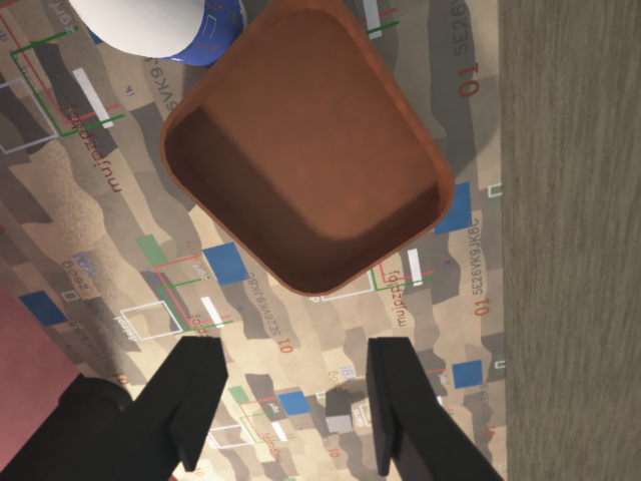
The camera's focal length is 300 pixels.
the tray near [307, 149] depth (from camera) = 26.4 cm
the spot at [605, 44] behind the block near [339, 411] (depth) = 45.6 cm
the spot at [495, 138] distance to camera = 25.9 cm
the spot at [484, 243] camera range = 30.4 cm
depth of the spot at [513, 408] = 152.9 cm
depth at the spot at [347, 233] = 29.9 cm
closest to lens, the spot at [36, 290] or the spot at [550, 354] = the spot at [36, 290]
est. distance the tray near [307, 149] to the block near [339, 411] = 31.9 cm
